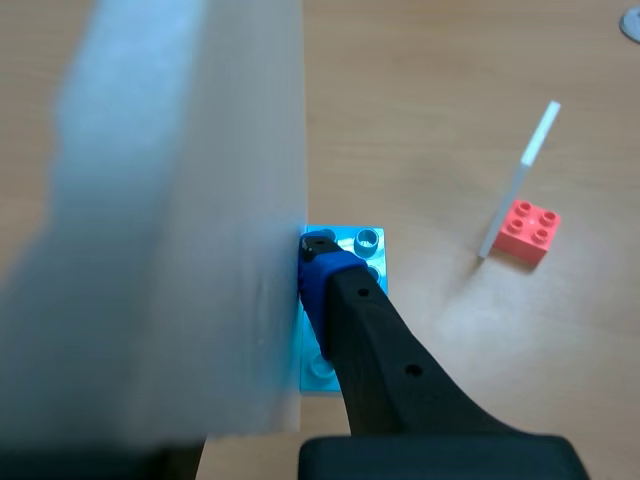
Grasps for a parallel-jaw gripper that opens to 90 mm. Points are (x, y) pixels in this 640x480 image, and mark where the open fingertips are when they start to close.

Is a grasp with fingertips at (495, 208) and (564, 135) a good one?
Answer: Yes

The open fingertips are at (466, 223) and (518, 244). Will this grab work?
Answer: No

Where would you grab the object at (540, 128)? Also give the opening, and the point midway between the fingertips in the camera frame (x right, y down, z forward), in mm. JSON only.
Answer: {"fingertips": [[501, 157], [549, 175]], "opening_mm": 29, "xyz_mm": [119, -43, 233]}

